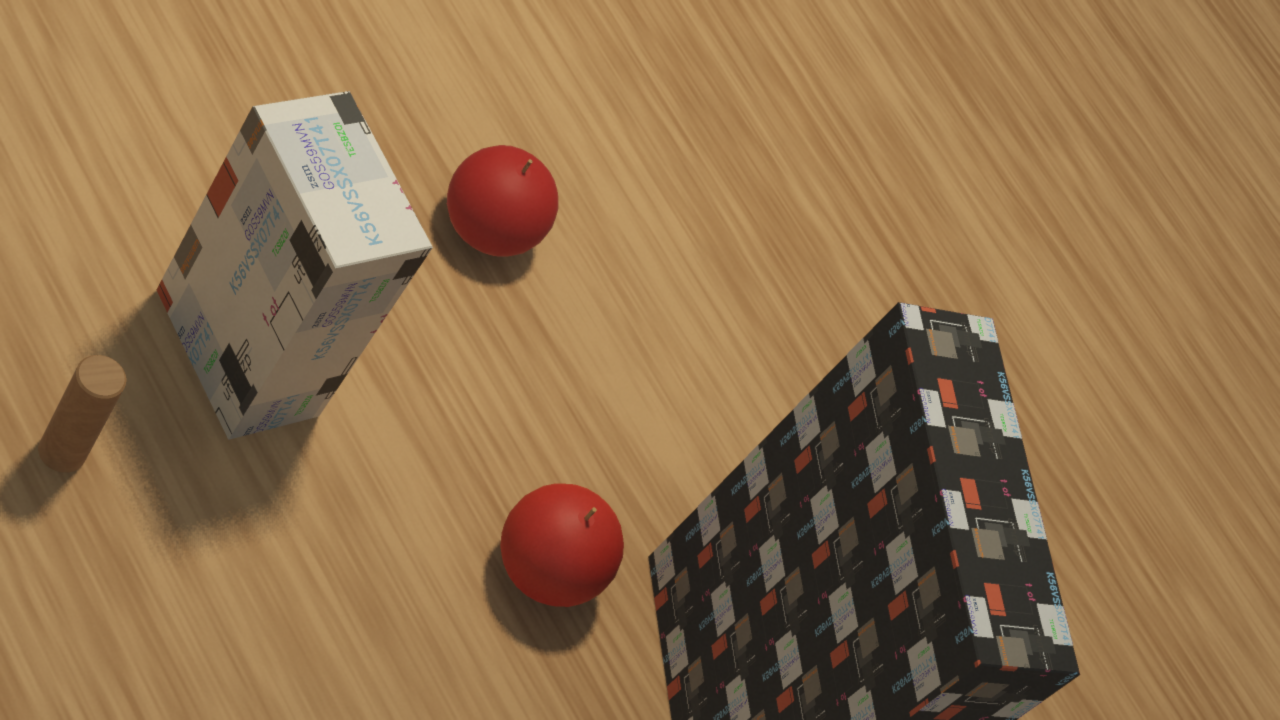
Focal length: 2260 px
Q: distance between the cylinder located at (x=82, y=413) and the box located at (x=872, y=550)? 38.8 cm
Find the distance between the cylinder located at (x=82, y=413) and the camera. 110.0 cm
which is nearer, the box located at (x=872, y=550) or the point at (x=132, y=14) The box located at (x=872, y=550)
